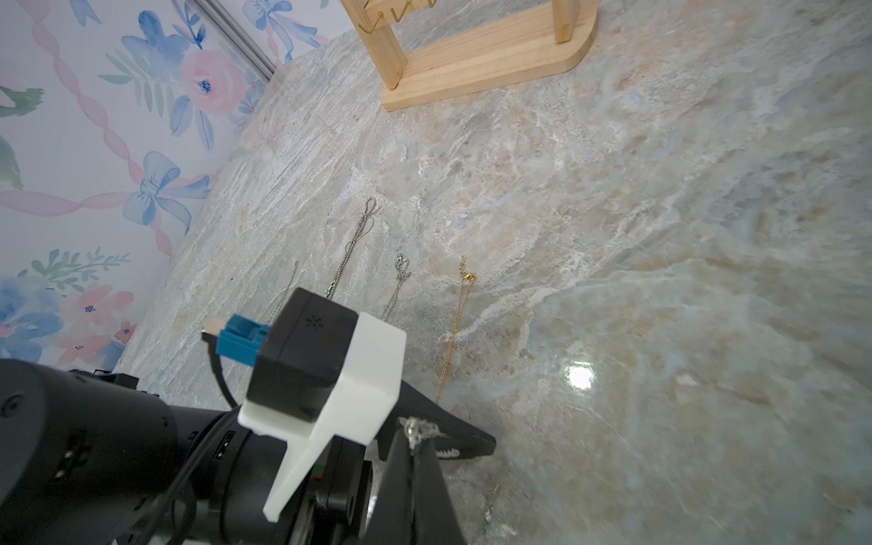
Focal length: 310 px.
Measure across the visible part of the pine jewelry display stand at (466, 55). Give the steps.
Real size ≈ 23.7 cm
Opposite edges: (370, 55), (584, 55)
Size in pixels = 584 − 370 = 214 px
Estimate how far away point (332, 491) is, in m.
0.14
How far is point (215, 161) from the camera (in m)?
0.72
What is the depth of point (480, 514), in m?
0.19
